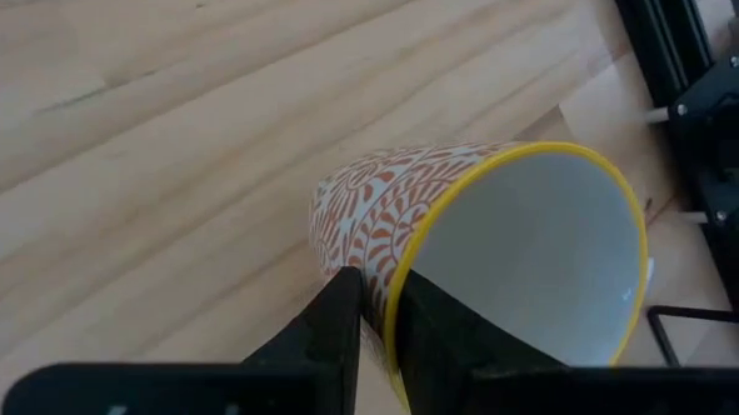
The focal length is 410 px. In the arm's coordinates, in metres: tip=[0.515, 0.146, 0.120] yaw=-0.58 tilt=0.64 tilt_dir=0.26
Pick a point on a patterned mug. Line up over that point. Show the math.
Patterned mug: pixel (509, 218)
Going straight down, the gripper lands at: (261, 276)
Error right in the picture: about 0.053 m
Error up in the picture: about 0.021 m
Picture right, in the arm's axes = (cos(yaw), sin(yaw)) = (cos(-0.58), sin(-0.58)) = (0.836, -0.548)
Picture up, in the arm's axes = (-sin(yaw), cos(yaw)) = (0.548, 0.836)
Move = error right * picture right + error up * picture up = 0.053 * (0.836, -0.548) + 0.021 * (0.548, 0.836) = (0.056, -0.011) m
Goal = tip + move = (0.515, 0.146) + (0.056, -0.011) = (0.571, 0.135) m
Length of the move = sqrt(0.056^2 + (-0.011)^2) = 0.057 m
Already lined up (within 0.02 m)? 0.057 >= 0.02, so no
